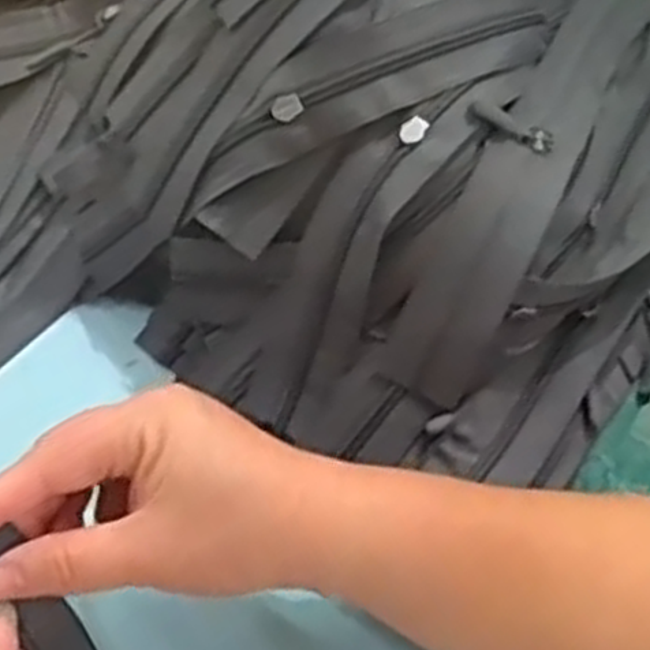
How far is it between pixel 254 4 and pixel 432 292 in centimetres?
14.9

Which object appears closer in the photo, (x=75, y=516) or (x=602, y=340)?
(x=75, y=516)

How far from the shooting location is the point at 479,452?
0.44 meters

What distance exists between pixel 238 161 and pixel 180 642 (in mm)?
195

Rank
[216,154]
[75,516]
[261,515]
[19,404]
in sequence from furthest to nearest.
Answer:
1. [19,404]
2. [216,154]
3. [75,516]
4. [261,515]

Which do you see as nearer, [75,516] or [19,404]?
[75,516]

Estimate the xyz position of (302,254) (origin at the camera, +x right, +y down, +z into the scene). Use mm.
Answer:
(-9, -31, 449)

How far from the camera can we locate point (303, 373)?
0.46m

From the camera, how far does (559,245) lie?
45.2cm

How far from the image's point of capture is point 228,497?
0.37m

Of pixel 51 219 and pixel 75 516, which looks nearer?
pixel 75 516

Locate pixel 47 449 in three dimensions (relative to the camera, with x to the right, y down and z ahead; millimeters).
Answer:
(-93, 40, 372)

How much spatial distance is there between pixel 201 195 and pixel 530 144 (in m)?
0.15

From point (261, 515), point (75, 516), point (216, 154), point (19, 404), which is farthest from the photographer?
point (19, 404)

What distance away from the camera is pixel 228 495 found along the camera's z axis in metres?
0.37

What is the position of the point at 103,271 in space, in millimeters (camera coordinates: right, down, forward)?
(-105, -28, 503)

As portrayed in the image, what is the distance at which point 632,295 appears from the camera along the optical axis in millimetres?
471

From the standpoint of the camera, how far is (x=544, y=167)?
0.44 meters

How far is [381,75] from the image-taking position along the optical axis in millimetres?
427

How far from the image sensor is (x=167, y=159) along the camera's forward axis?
46.5 cm

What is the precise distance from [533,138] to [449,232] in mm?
62

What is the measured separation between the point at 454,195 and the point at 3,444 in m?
0.23

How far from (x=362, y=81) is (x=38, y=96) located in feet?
0.65
